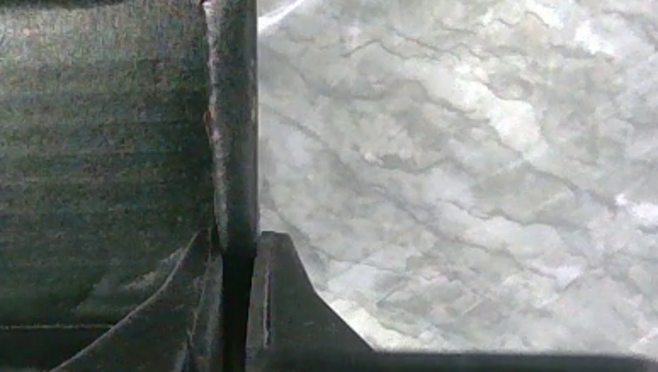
Who's closer to the camera, pixel (97, 274) or pixel (359, 118)? Reply in plain English. Answer: Pixel (97, 274) and pixel (359, 118) differ in depth, and the closer of them is pixel (97, 274).
Who's closer to the camera, pixel (493, 70) or pixel (124, 206)? Reply in plain English. Answer: Pixel (493, 70) and pixel (124, 206) differ in depth, and the closer of them is pixel (124, 206).
Who's closer to the camera, pixel (286, 60) or pixel (121, 252)? Reply in plain English. Answer: Pixel (286, 60) and pixel (121, 252) differ in depth, and the closer of them is pixel (121, 252).
Tell me the distance from the viewpoint to pixel (26, 163). A rough figure will do. Reply in plain English. Answer: The distance between the lens and pixel (26, 163) is 14 cm.
